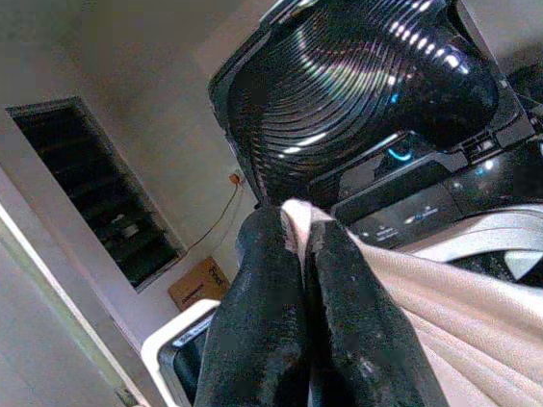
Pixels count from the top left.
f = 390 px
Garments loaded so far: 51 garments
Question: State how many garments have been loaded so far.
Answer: 51 garments have been loaded so far.

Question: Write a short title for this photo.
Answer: Gripper Holding Pale Cloth

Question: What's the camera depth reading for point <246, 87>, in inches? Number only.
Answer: 31.1

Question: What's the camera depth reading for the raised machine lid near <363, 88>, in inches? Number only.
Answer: 26.1

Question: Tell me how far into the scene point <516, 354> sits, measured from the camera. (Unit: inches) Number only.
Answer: 3.6

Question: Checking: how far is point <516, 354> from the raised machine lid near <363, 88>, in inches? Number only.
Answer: 24.6

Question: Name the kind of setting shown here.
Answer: Indoor laundry area

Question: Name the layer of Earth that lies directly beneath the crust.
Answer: The mantle

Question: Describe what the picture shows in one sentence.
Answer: A black two-fingered gripper pinches a pale pinkish-white cloth beside an open top-loading washing machine, with a louvered window and a cardboard box in the background.

